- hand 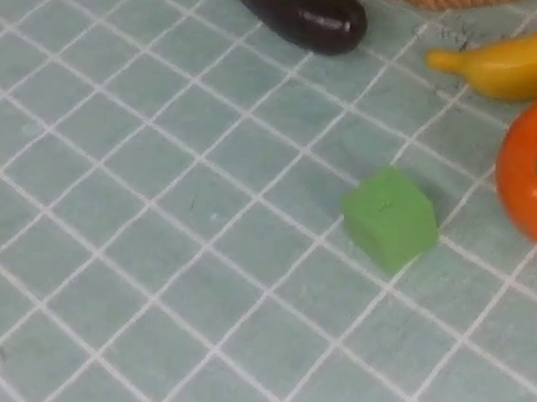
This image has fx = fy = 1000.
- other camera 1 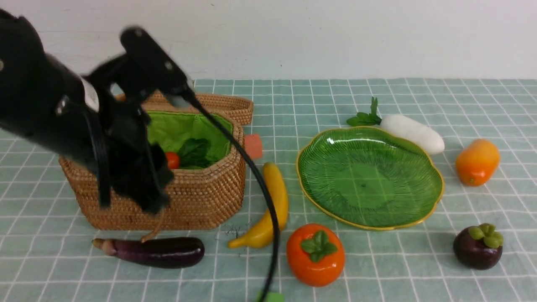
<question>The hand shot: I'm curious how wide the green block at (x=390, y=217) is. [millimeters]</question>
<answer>Side to side, the width of the green block at (x=390, y=217) is about 46 mm.</answer>
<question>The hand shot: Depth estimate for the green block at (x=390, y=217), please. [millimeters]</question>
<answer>Looking through the camera, the green block at (x=390, y=217) is about 503 mm away.</answer>
